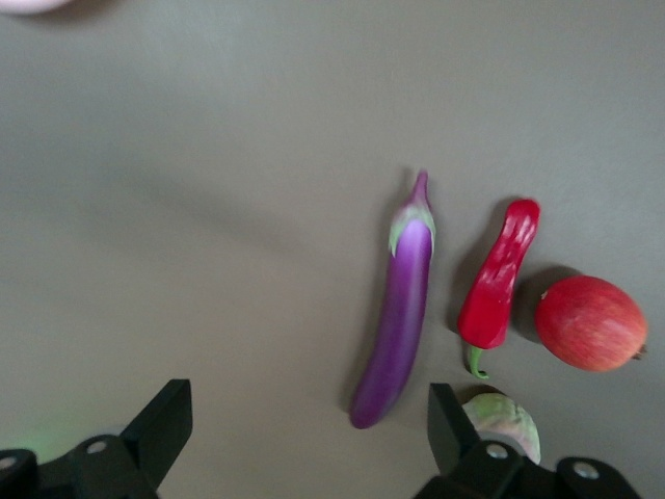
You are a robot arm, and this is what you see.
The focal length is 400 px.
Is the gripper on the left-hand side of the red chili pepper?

yes

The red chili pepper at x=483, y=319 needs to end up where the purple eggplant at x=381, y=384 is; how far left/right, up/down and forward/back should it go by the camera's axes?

left 8.7 centimeters, down 6.1 centimeters and forward 1.6 centimeters

